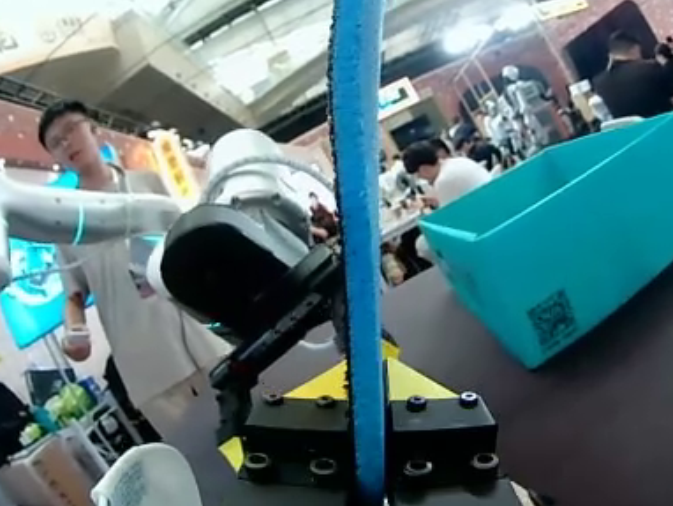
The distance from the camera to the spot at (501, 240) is 0.283 metres.
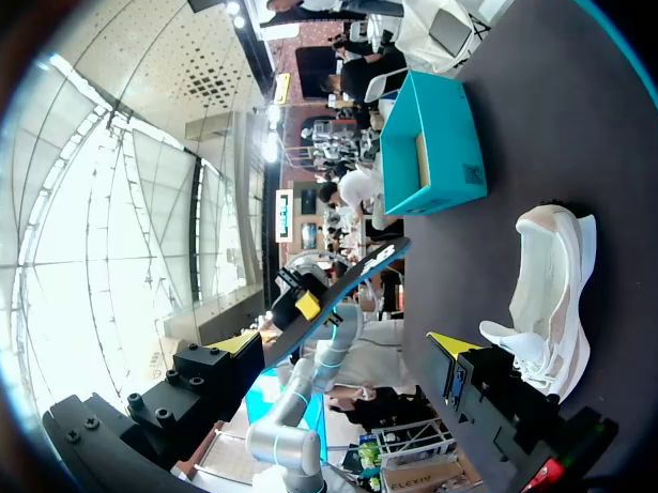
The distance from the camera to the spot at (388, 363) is 1.004 metres.
